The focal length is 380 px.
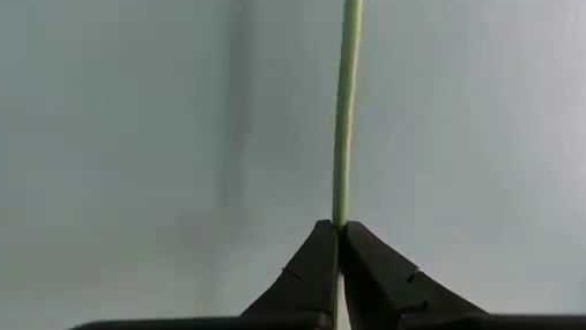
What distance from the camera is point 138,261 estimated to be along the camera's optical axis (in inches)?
5.14

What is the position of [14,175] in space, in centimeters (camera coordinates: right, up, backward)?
(-8.1, -0.3, -11.2)

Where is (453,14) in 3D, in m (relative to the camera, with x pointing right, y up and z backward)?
(0.048, 0.045, -0.111)

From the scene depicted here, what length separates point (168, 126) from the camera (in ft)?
0.372

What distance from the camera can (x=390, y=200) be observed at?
136 mm

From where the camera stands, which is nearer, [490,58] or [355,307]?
[355,307]

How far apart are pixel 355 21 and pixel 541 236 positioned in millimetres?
124

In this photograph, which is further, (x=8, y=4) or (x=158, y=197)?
(x=158, y=197)

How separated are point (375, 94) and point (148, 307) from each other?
0.364 feet

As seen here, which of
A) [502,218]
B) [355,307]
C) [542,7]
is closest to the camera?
[355,307]

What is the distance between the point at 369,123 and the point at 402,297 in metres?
0.069

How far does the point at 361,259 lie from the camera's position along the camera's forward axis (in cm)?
8.0

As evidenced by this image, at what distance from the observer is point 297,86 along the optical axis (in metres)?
0.114

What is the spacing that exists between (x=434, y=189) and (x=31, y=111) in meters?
0.129

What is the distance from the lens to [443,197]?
0.138 m

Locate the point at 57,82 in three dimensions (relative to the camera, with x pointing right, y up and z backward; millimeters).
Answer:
(-63, 22, -104)

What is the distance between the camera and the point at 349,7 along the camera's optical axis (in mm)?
104

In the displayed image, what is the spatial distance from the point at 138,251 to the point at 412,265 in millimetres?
94

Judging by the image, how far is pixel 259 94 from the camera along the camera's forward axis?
0.373ft

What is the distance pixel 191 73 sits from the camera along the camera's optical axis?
0.356 ft

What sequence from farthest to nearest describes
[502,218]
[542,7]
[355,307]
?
1. [502,218]
2. [542,7]
3. [355,307]
